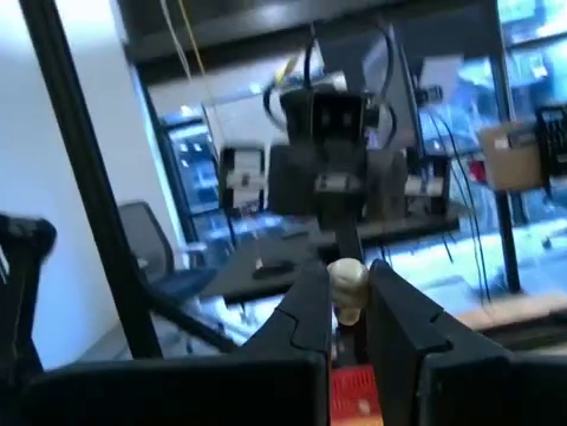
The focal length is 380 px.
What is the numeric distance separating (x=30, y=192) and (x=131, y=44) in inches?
61.26

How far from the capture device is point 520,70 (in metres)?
3.190

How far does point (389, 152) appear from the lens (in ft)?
0.931

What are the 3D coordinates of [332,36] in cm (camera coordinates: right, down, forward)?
(42.3, -150.4, 321.1)

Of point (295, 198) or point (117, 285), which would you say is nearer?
point (295, 198)

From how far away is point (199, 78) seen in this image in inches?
134.99

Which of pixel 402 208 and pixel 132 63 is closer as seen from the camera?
pixel 402 208

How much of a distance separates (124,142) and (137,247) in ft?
3.989

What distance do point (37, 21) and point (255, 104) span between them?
106.97 inches

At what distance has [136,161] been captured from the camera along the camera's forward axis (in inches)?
137.82

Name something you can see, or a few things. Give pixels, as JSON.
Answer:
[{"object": "pale grey trinket", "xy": [346, 288]}]

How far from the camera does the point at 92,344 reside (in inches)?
128.83

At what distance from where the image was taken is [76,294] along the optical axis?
125.34 inches

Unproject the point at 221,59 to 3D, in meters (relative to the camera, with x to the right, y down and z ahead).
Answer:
(-0.531, -1.335, 3.384)

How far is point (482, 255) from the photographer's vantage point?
311.1 centimetres

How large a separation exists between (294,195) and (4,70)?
3.210 m

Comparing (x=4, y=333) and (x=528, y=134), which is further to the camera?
(x=528, y=134)

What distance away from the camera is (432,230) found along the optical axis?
98.8 cm
